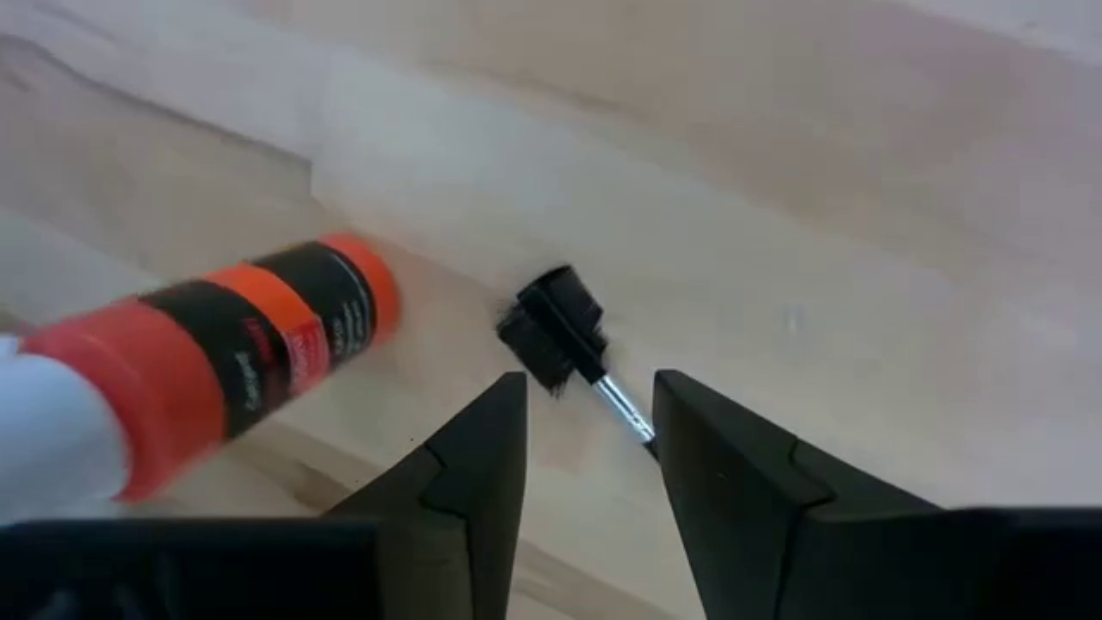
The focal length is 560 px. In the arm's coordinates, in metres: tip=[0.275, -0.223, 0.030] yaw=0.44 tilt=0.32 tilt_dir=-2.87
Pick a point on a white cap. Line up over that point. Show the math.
White cap: pixel (62, 440)
Spot straight below the gripper: (635, 336)
Offset right in the picture ~ -0.069 m
Offset up in the picture ~ 0.006 m, ignoring height (the point only appears below the landing spot because of the viewpoint)
Picture right, in the arm's axes = (cos(yaw), sin(yaw)) = (cos(0.44), sin(0.44)) = (0.905, 0.426)
Picture up, in the arm's axes = (-sin(yaw), cos(yaw)) = (-0.426, 0.905)
Move = offset right * picture right + offset up * picture up = -0.069 * (0.905, 0.426) + 0.006 * (-0.426, 0.905) = (-0.065, -0.024) m
Target = tip + move = (0.275, -0.223) + (-0.065, -0.024) = (0.210, -0.247) m
Distance to move = sqrt((-0.065)**2 + (-0.024)**2) = 0.069 m
Lined up to begin with (within 0.02 m)? 0.069 >= 0.02, so no
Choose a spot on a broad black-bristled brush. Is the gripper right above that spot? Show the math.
Broad black-bristled brush: pixel (548, 326)
Spot straight below the gripper: (635, 336)
Offset right in the picture ~ -0.022 m
Offset up in the picture ~ 0.002 m
Picture right, in the arm's axes = (cos(yaw), sin(yaw)) = (cos(0.44), sin(0.44)) = (0.905, 0.426)
Picture up, in the arm's axes = (-sin(yaw), cos(yaw)) = (-0.426, 0.905)
Move = offset right * picture right + offset up * picture up = -0.022 * (0.905, 0.426) + 0.002 * (-0.426, 0.905) = (-0.021, -0.008) m
Target = tip + move = (0.275, -0.223) + (-0.021, -0.008) = (0.254, -0.231) m
Distance to move = sqrt((-0.021)**2 + (-0.008)**2) = 0.022 m
Lined up (within 0.02 m)? 0.022 >= 0.02, so no
